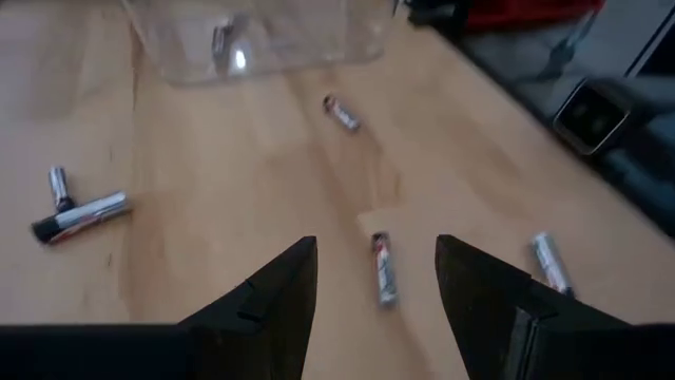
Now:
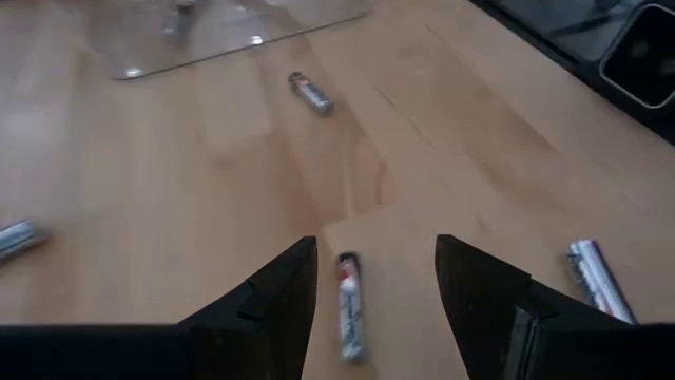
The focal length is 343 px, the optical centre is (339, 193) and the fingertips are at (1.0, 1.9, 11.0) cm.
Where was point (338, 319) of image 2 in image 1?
[377, 277]
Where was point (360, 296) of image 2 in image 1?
[391, 262]
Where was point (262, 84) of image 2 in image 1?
[298, 103]
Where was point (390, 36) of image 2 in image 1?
[400, 74]
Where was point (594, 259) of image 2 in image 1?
[545, 247]
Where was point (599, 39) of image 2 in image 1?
[552, 94]
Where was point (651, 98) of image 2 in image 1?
[586, 147]
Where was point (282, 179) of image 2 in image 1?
[321, 179]
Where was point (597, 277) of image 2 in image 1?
[548, 258]
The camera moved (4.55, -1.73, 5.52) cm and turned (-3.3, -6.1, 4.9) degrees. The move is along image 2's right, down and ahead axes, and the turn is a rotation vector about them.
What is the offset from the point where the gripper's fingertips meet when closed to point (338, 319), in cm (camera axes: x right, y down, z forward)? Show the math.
In image 1: (377, 277)
Lens distortion: small
With the camera's turn undone = (377, 277) rotated by (3.3, 6.1, -4.9) degrees = (420, 253)
Shift in x = 420 − 338 = 82 px
Pixels from centre = 420 − 339 = 81 px
Depth = (focal length × move right − pixels from centre × move ahead) ÷ shift = (343 × 4.55 − 81 × 5.52) ÷ 82 = (1560.65 − 447.12) ÷ 82 = 1113.53 ÷ 82 = 13.6 cm
Right of the camera = (x − centre x) × depth ÷ focal length = (338 − 339) × 13.6 ÷ 343 = 0.0 cm
Down from the camera = (y − centre y) × depth ÷ focal length = (319 − 193) × 13.6 ÷ 343 = 5.0 cm
From the fingertips = (right, down, depth) − fingertips = (0.0, 5.0, 13.6) − (1.0, 1.9, 11.0) = (-1.0, 3.1, 2.6) cm
Between the fingers? no
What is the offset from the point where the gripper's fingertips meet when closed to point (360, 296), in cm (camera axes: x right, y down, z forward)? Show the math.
In image 1: (391, 262)
Lens distortion: small
With the camera's turn undone = (391, 262) rotated by (3.3, 6.1, -4.9) degrees = (433, 237)
Shift in x = 433 − 360 = 73 px
Pixels from centre = 433 − 339 = 94 px
Depth = (focal length × move right − pixels from centre × move ahead) ÷ shift = (343 × 4.55 − 94 × 5.52) ÷ 73 = (1560.65 − 518.88) ÷ 73 = 1041.77 ÷ 73 = 14.3 cm
Right of the camera = (x − centre x) × depth ÷ focal length = (360 − 339) × 14.3 ÷ 343 = 0.9 cm
Down from the camera = (y − centre y) × depth ÷ focal length = (296 − 193) × 14.3 ÷ 343 = 4.3 cm
From the fingertips = (right, down, depth) − fingertips = (0.9, 4.3, 14.3) − (1.0, 1.9, 11.0) = (-0.1, 2.4, 3.3) cm
Between the fingers? no
